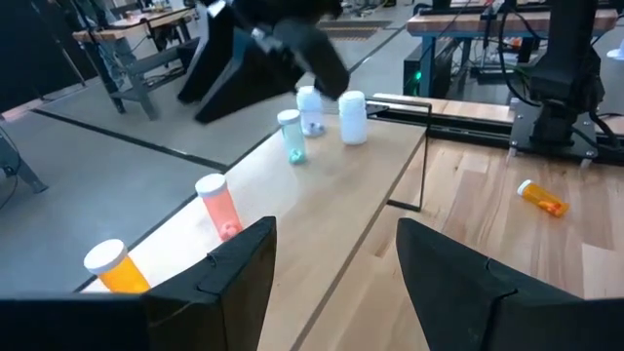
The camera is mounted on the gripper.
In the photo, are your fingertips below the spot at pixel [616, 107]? Yes.
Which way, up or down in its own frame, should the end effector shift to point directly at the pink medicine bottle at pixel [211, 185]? The gripper should go down.
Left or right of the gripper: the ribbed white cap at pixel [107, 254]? Should be left.
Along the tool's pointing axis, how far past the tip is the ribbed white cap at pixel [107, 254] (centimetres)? Something like 9.2 centimetres.
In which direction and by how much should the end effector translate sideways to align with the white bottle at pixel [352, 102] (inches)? Maybe 1.4 inches to the right.
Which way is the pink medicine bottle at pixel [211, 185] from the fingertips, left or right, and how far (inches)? Something like 4.0 inches to the left.
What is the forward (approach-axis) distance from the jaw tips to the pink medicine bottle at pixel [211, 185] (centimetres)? Something like 16.1 centimetres.
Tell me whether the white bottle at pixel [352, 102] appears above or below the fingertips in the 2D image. In the 2D image, the white bottle at pixel [352, 102] is above the fingertips.
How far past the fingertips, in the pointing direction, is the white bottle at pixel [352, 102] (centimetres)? 29.9 centimetres more.
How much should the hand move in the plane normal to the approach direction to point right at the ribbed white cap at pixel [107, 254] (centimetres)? Move 15.7 centimetres to the left and 7.1 centimetres down.
